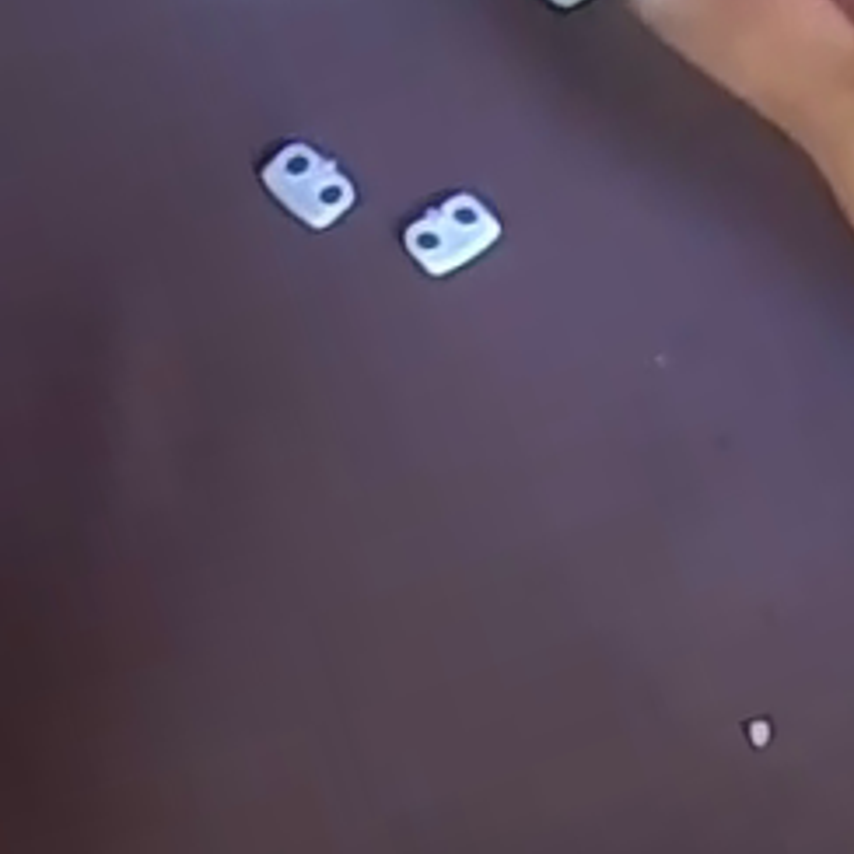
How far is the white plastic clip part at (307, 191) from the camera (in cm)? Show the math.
Opposite edges: (274, 149), (341, 219)
Actual span ≈ 2.0 cm
Apparent span = √((341 − 274)² + (219 − 149)²) = 97 px
Focal length ≈ 1960 px
Depth = focal length × actual span ÷ apparent span = 1960 × 2.0 ÷ 97 = 40.4 cm
